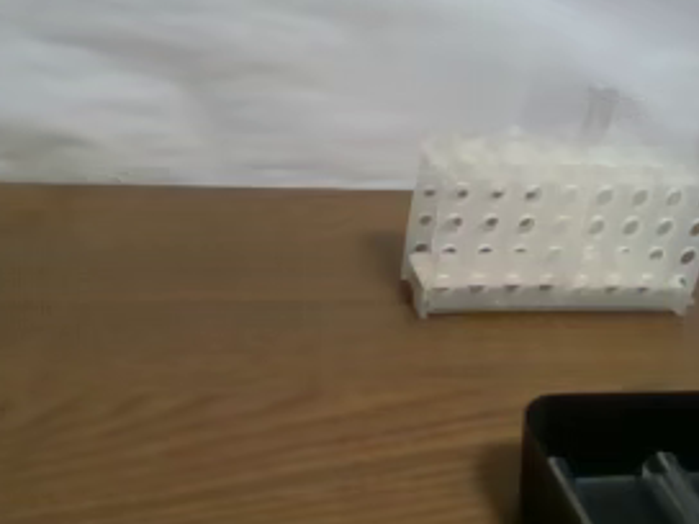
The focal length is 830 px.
From the camera, how far is the point at (263, 358)? (Unit: meters) A rough figure will do. approx. 0.44 metres
distance from camera to the point at (204, 186)? (Unit: meters) A rough figure will do. approx. 0.64 metres
Give me the direct distance from the point at (263, 358) to the point at (679, 129). (Unit: meters) A rough figure will do. approx. 0.43 metres
Which of the point at (679, 129) or the point at (26, 240) is the shorter distance from the camera? the point at (26, 240)
Tell me the distance between the camera and the point at (440, 445). (Unit: meters) A rough figure will do. approx. 0.39 metres
How far is the point at (160, 466) from the point at (204, 186)? (Unit: meters) A rough figure will do. approx. 0.32 metres
The point at (26, 240) from the point at (150, 335), distance? (Unit: meters) A rough figure will do. approx. 0.14 metres
